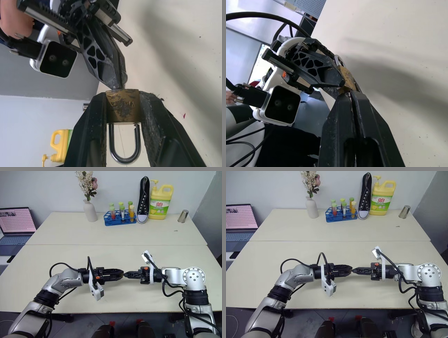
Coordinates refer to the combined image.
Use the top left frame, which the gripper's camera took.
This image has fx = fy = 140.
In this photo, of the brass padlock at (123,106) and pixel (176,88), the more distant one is pixel (176,88).
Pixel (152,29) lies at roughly 10.0 inches from the camera.
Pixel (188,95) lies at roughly 6.4 inches from the camera.
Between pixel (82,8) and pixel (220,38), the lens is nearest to pixel (82,8).
